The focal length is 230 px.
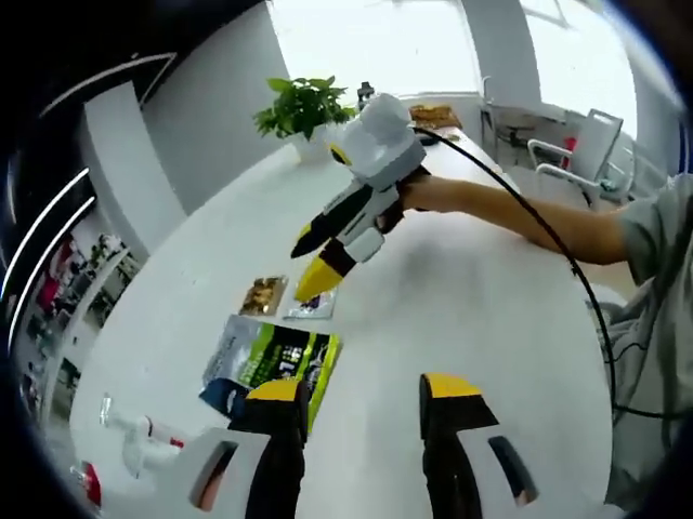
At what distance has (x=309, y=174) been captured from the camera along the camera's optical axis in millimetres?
649

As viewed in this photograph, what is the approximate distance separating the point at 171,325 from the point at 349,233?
14.02 inches

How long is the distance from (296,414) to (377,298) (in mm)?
179

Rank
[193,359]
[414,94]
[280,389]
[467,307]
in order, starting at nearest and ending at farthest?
[280,389]
[467,307]
[193,359]
[414,94]

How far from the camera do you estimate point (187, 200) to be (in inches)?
106.72

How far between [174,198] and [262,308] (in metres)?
2.74

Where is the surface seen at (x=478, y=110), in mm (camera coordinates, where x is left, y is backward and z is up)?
(-1083, -1471, 1470)

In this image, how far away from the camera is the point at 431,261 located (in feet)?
0.87

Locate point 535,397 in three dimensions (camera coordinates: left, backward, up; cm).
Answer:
(-14.4, -12.4, -10.1)

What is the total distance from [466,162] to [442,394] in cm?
55.2

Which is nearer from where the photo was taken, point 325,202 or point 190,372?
point 190,372

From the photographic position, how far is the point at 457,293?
0.729 ft

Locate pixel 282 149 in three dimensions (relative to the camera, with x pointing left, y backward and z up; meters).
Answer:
(0.504, -1.310, 0.825)

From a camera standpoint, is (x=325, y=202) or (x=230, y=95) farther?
(x=230, y=95)

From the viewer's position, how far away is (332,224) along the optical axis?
259 millimetres

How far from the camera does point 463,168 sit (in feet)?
1.47

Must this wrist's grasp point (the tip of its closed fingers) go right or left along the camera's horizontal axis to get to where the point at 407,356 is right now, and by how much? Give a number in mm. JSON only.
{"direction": "right", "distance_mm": 46}

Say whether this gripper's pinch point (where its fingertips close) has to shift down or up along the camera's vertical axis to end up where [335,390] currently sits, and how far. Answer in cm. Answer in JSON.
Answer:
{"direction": "down", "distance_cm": 5.1}

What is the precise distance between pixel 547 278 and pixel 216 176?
3.28 meters

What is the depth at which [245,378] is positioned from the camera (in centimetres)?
20.0

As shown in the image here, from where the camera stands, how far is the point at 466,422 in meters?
0.06

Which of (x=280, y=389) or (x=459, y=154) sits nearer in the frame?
(x=280, y=389)

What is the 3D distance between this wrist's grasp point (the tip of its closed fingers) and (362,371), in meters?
0.07

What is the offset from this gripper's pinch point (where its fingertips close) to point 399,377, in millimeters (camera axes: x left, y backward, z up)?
(-37, -53, -37)

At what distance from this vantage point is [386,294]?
0.25 meters

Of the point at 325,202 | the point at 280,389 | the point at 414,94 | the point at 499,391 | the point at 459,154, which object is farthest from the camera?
the point at 414,94

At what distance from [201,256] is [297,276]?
317mm
